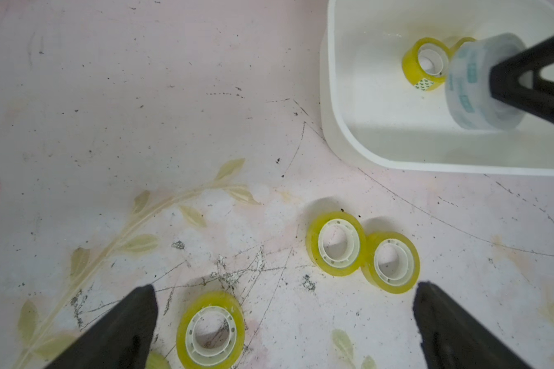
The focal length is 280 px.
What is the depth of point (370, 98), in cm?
27.9
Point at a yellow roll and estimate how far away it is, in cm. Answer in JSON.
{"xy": [204, 361], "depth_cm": 19.5}
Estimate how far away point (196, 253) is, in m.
0.223
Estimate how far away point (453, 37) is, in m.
0.310
